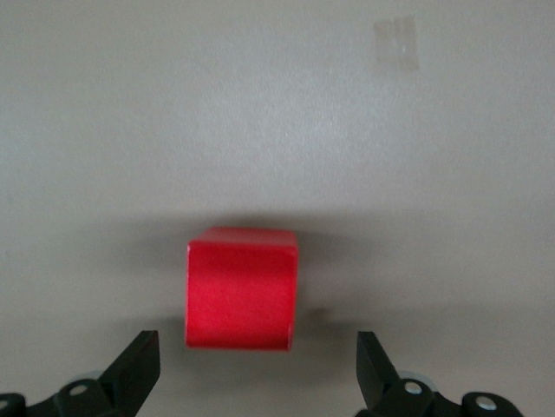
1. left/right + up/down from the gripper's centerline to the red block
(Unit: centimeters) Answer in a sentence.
To center the red block on the tool axis, the gripper moves 0.6 cm to the left and 3.9 cm up.
